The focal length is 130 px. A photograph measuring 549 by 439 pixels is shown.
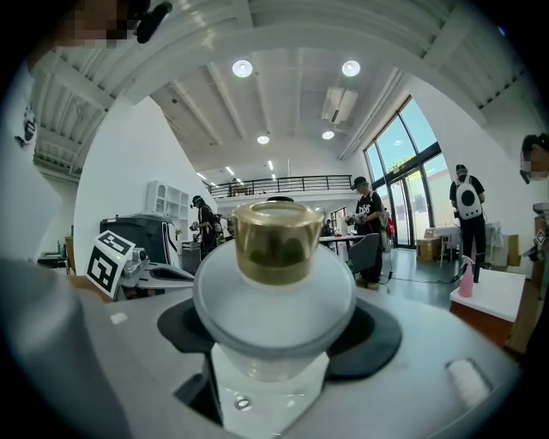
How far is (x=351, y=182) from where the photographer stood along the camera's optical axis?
5683mm

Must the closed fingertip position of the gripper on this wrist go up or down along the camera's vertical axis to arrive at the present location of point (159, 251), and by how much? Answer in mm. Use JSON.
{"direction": "down", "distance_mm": 232}

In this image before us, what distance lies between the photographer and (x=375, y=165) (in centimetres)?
420.5

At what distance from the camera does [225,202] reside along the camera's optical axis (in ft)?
18.989

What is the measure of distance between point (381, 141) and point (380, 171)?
1.109 metres

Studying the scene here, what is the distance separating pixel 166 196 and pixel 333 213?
8.092 metres

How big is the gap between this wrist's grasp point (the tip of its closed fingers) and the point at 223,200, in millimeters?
6234

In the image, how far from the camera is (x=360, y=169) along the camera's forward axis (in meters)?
4.875

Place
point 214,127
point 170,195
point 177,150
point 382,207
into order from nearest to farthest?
point 382,207 < point 170,195 < point 177,150 < point 214,127

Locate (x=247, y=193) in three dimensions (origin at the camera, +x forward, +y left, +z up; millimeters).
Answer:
(6240, 1351, 1306)

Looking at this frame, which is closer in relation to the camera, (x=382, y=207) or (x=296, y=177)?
(x=382, y=207)

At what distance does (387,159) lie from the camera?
11.388 feet

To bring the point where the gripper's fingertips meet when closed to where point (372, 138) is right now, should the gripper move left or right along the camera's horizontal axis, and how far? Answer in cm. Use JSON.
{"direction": "right", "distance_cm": 381.7}

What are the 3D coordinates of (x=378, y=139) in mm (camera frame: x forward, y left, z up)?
(3640, -3941, 3054)

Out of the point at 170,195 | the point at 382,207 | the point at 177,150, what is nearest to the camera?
the point at 382,207

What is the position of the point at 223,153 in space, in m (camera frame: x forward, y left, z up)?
(5.891, 2.601, 3.343)

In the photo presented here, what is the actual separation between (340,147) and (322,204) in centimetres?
306.1

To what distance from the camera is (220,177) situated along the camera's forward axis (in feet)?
21.661

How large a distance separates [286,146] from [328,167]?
233.3 cm

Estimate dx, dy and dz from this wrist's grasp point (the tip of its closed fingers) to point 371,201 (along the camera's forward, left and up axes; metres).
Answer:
(1.450, -1.354, 0.314)

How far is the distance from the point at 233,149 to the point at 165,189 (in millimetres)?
4855

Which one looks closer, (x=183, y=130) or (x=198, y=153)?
(x=183, y=130)

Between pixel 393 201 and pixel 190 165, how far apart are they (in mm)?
6460

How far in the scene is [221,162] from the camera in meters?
5.976

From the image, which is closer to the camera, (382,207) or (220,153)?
(382,207)

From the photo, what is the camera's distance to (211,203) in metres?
4.091

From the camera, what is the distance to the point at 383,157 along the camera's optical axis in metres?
3.669
